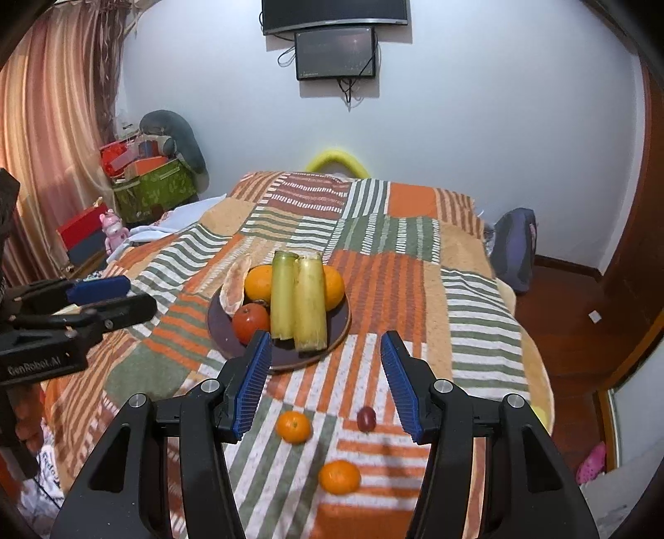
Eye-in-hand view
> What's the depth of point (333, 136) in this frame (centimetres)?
122.2 centimetres
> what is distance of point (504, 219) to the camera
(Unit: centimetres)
112.0 centimetres
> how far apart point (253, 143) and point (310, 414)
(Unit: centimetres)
149.1 centimetres
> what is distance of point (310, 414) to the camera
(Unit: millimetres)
240 millimetres
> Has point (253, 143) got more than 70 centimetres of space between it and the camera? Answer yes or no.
Yes
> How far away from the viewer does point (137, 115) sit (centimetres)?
129.2 centimetres
